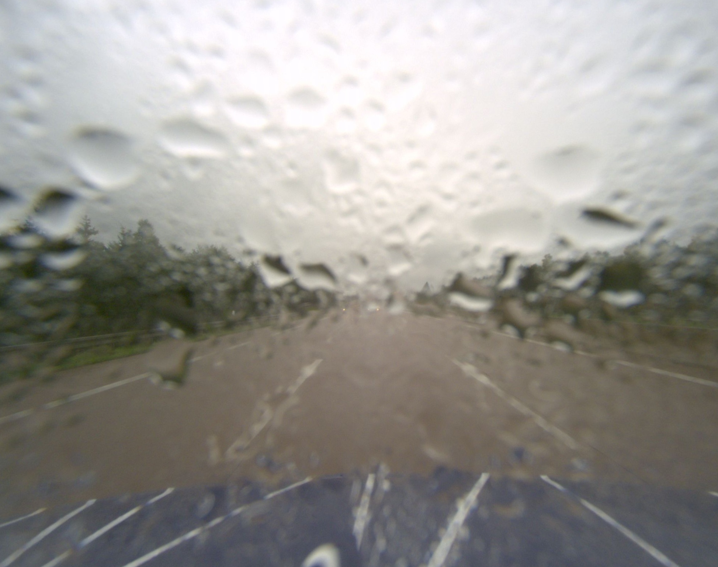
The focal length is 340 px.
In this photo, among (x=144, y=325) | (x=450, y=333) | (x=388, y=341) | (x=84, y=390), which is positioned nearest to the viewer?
(x=84, y=390)

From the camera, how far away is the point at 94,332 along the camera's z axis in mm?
28698

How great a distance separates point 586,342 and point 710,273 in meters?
64.6

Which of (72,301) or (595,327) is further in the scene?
(72,301)

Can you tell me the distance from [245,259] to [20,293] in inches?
1895

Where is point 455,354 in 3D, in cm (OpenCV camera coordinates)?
(298, 220, 1006)

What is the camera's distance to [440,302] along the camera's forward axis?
1601 inches

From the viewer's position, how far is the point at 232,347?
13715 millimetres

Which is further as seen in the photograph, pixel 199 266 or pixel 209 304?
pixel 199 266

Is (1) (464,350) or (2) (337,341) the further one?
(2) (337,341)

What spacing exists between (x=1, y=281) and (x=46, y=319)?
535 centimetres

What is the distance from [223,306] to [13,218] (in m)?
23.0

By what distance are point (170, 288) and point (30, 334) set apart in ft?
56.8

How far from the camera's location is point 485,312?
20816 millimetres

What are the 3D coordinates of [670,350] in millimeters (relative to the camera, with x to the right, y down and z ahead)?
(7132, 1536, 7292)

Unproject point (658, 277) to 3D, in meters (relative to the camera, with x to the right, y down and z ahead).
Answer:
(58.36, -1.04, 63.23)

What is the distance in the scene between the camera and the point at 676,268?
61265 mm

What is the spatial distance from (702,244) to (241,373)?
82.0m

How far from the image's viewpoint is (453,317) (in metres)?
27.8

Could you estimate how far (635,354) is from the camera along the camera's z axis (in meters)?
8.18

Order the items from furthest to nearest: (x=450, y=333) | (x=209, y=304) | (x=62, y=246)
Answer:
1. (x=209, y=304)
2. (x=62, y=246)
3. (x=450, y=333)

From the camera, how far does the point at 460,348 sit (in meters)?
11.4

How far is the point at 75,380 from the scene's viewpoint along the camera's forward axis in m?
8.39
